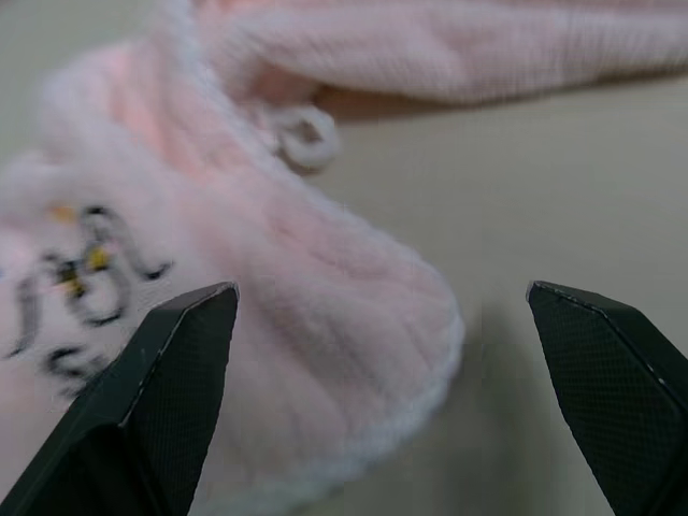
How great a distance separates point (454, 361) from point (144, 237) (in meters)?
0.093

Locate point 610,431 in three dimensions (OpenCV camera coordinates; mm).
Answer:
(45, 29, 71)

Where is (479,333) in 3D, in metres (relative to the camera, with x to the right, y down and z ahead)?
(0.033, 0.018, 0.103)

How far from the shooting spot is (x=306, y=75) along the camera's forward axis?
150 millimetres

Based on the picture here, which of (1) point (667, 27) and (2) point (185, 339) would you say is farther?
(1) point (667, 27)

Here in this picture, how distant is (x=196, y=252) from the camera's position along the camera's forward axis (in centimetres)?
12.2

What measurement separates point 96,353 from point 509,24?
0.166 metres

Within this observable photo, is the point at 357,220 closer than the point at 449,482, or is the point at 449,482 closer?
the point at 449,482

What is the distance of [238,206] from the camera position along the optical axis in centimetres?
13.1

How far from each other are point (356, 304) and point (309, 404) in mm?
27

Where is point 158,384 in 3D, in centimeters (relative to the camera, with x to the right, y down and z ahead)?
(-2.8, 1.9, 6.3)

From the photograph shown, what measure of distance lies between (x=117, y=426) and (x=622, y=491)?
77 mm

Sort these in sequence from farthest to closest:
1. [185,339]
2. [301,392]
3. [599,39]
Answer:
[599,39]
[301,392]
[185,339]

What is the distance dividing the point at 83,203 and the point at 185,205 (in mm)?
33

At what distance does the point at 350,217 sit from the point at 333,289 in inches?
1.07

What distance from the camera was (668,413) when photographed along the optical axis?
0.193 feet

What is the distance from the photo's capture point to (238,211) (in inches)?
5.13

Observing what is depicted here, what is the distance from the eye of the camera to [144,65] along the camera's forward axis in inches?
5.94

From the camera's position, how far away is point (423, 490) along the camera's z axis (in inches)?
3.56

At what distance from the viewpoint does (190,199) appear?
13.0cm

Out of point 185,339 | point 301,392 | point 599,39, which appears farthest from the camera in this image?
point 599,39

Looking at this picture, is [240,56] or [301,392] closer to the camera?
[301,392]

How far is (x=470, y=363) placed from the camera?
4.05 inches
